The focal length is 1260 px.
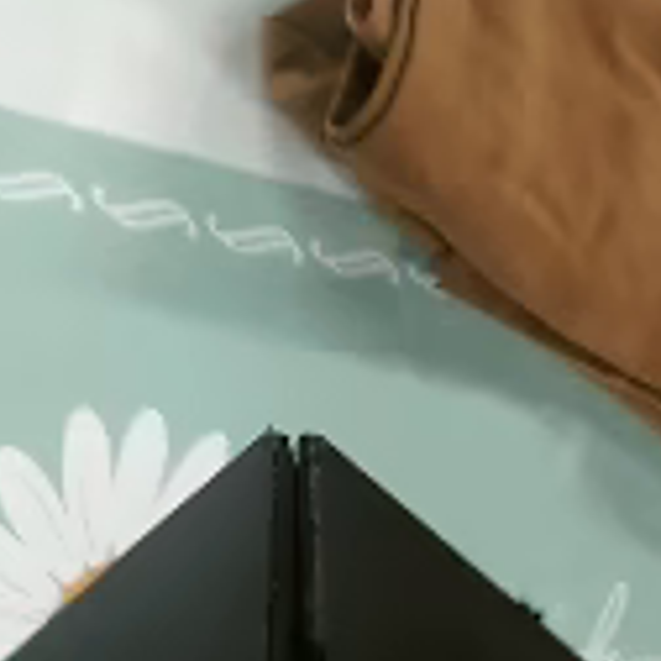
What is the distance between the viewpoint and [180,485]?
347mm

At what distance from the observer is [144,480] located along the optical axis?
341 millimetres

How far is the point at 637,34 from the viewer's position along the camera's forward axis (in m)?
0.392

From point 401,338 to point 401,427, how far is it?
0.027 metres

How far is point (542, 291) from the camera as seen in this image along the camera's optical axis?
1.252ft

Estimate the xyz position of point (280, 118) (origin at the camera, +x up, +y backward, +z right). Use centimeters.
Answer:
(6.1, -36.2, -1.4)

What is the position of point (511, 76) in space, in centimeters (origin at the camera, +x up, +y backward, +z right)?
(7.4, -36.3, 5.2)

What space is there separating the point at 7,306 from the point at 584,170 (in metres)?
0.174

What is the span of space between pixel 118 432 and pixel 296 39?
0.124 meters

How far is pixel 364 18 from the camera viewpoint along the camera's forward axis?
34.3 cm

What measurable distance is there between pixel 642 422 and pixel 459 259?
0.097 metres

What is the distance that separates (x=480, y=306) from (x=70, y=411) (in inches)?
5.40

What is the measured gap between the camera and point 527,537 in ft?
1.355

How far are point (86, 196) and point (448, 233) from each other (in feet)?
0.350

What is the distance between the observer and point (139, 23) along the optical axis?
1.114 feet

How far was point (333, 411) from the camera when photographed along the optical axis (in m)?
0.373

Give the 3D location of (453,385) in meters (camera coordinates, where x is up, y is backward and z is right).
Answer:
(-0.017, -0.396, 0.039)

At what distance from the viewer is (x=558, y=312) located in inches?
15.26
